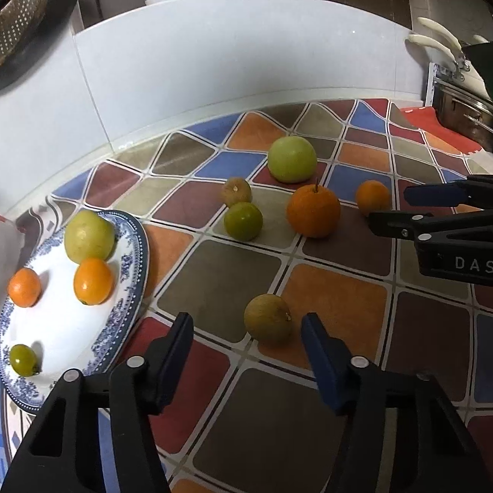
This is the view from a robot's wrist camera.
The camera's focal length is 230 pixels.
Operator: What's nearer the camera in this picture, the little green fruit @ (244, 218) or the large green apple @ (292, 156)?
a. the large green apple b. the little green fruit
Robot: b
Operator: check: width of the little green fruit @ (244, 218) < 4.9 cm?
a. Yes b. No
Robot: a
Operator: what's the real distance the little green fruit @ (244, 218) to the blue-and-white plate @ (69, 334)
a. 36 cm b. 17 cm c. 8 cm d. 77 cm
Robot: b
